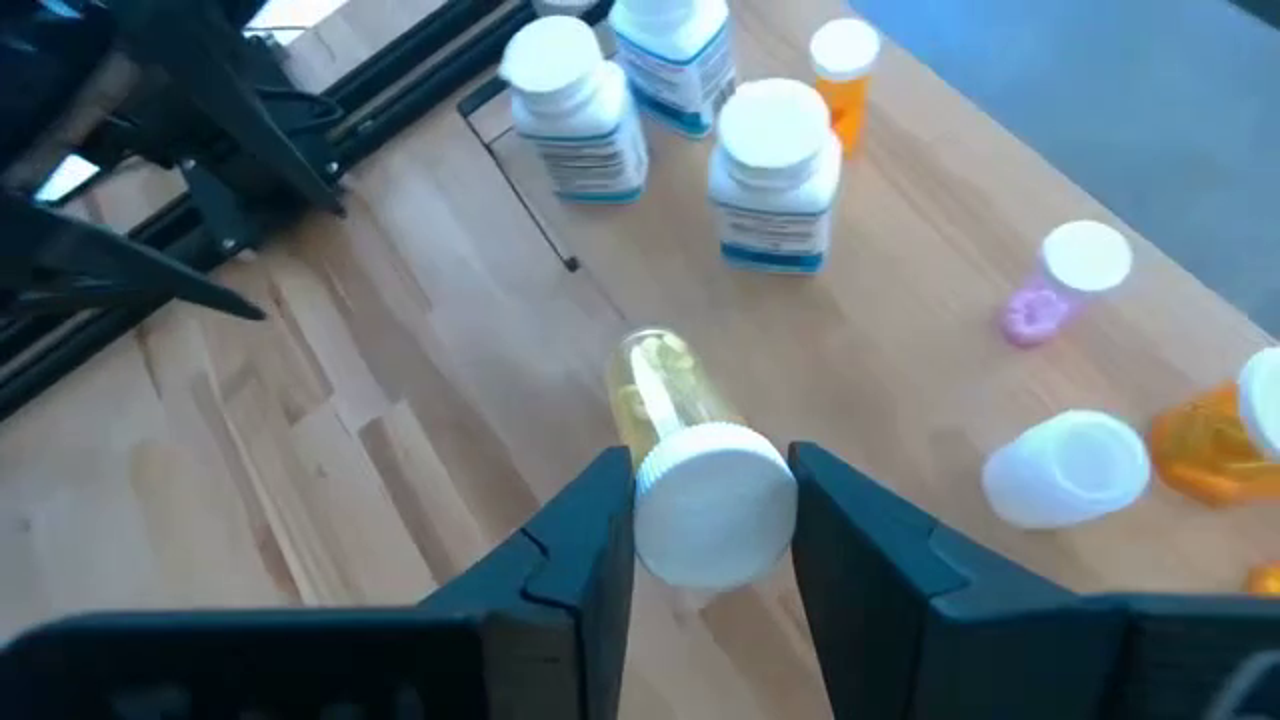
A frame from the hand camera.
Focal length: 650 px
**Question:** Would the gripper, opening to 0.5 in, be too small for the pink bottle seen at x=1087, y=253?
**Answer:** yes

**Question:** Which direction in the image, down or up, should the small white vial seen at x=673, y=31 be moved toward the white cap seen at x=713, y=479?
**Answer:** down

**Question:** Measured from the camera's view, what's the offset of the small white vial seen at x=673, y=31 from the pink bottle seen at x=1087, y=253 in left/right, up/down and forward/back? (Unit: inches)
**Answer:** left: 5.4 in, up: 4.1 in, forward: 2.3 in

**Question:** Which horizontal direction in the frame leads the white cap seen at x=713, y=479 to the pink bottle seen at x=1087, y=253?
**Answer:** right

